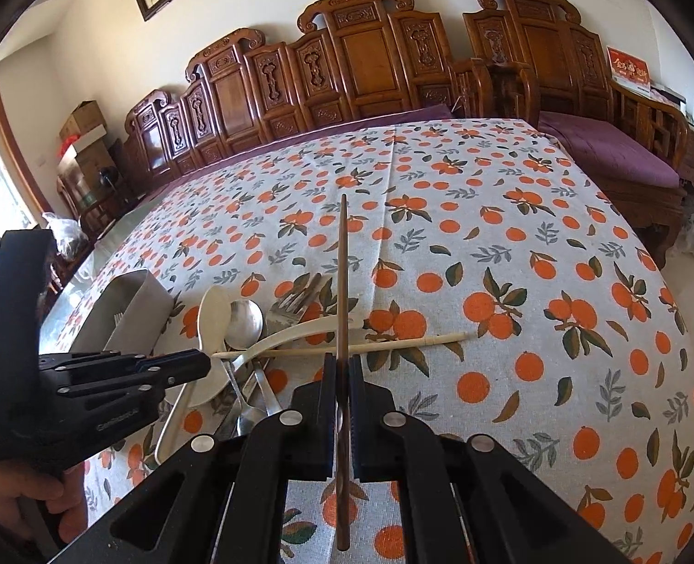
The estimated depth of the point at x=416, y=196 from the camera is thirty-two centimetres.
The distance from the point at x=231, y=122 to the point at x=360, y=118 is sixty-nine centimetres.
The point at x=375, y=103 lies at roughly one hundred four centimetres from the camera.
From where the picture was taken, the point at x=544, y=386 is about fourteen centimetres away.
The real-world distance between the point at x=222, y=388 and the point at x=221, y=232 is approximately twenty-seven centimetres.
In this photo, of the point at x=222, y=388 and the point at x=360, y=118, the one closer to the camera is the point at x=222, y=388.
